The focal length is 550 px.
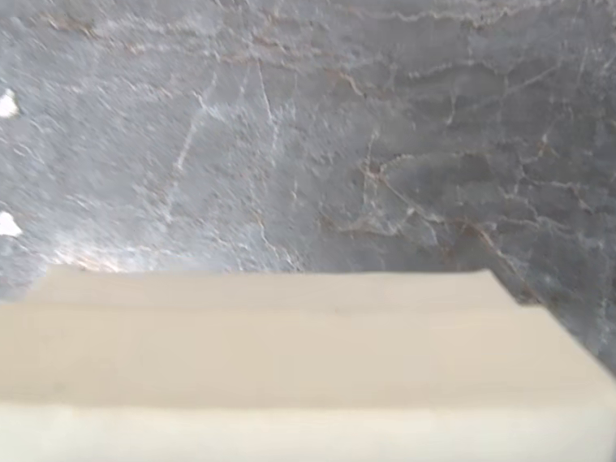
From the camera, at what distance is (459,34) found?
0.169 meters

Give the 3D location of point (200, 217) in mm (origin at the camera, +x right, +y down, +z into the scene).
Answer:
(-36, -5, 183)

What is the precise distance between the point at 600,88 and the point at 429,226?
61mm

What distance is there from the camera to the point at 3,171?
19.1 centimetres

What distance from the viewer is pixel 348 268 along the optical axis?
180 millimetres

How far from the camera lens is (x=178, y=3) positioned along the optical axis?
0.177 meters

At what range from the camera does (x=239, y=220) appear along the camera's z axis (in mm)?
182

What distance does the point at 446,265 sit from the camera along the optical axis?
17.6cm

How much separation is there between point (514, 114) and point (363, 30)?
0.168ft

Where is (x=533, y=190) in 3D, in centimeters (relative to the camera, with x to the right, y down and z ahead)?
(6.6, -1.2, 17.1)

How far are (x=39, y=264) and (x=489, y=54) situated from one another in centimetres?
16.5

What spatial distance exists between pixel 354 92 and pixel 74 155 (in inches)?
3.91

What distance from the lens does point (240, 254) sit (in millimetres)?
183

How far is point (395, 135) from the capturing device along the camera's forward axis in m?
0.174

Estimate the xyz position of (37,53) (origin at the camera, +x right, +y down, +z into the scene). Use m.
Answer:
(-0.097, -0.059, 0.185)

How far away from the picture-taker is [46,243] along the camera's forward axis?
19.1 centimetres

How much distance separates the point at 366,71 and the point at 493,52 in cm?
3.8
